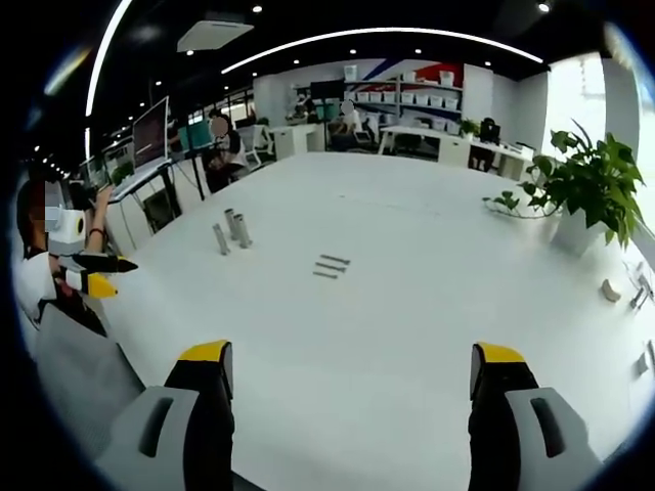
Q1. Guess how far the cotter pins located at (330,266) is from the lens. Report lengths in inches. Roughly is fine. Say it as you would aloud.
A1. fourteen inches

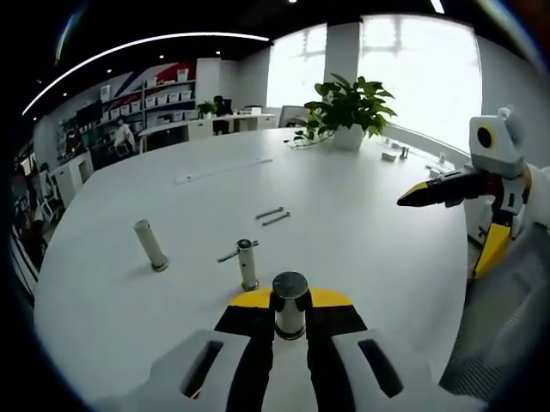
Q2. Guess how far the point at (293,148) is from the lens. Report lengths in inches. Roughly is fine. Say it as you would aloud.
A2. twenty-eight inches

